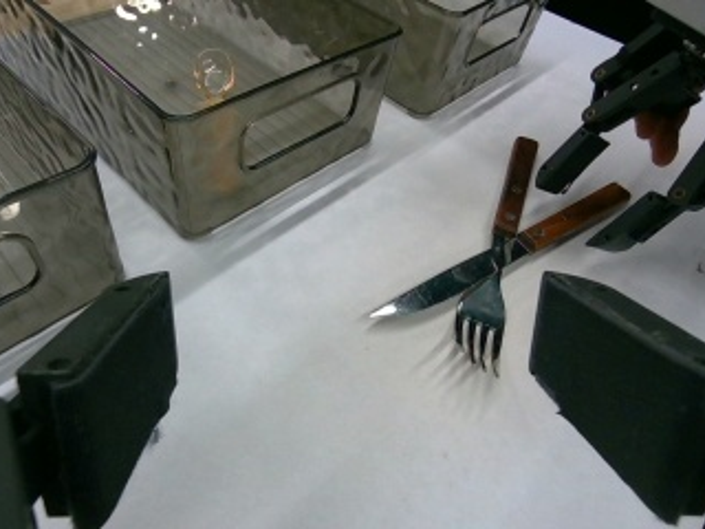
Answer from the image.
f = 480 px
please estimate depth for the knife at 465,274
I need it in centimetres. Looks like 25.4 cm.
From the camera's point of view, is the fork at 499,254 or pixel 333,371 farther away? The fork at 499,254 is further away.
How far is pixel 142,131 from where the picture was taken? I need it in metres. Somewhere near 0.211 m.
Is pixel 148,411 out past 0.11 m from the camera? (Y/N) N
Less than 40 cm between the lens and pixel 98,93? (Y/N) Y
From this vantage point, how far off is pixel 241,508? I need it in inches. I'd estimate 6.8 in.
